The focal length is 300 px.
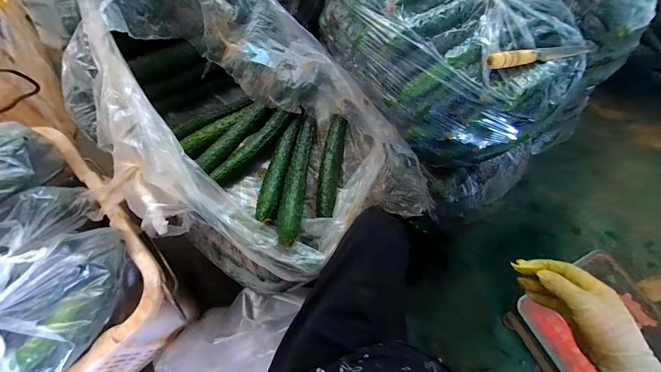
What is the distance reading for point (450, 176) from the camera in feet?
2.190

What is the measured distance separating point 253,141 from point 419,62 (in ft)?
1.084

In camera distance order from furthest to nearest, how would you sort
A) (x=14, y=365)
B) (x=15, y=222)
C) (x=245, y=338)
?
(x=245, y=338), (x=15, y=222), (x=14, y=365)

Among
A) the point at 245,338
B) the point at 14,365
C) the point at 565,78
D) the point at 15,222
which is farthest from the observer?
the point at 245,338

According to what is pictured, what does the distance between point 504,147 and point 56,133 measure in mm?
860

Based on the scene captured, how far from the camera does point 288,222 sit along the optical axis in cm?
47.3

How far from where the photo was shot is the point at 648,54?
1073 mm

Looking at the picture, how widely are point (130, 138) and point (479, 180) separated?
0.659m

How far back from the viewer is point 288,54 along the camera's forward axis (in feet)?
1.997

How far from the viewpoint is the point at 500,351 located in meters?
0.874

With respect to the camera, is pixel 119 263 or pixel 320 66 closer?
pixel 119 263

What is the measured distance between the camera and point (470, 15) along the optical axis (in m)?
0.533

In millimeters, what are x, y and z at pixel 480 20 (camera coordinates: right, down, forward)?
(262, -288, 528)

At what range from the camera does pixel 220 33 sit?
1.802 feet

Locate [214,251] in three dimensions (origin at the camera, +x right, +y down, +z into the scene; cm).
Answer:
(-20.3, 11.5, 53.1)

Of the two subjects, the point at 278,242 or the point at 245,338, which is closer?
the point at 278,242

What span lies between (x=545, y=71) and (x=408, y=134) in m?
0.238

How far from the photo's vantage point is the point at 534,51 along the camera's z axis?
499 mm

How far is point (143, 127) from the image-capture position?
1.433ft

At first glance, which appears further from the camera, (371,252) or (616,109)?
(616,109)

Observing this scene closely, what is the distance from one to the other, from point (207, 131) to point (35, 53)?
2.798 ft

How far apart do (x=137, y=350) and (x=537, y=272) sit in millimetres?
698

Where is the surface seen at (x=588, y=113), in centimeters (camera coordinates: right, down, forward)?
(107.7, -30.2, 126.7)
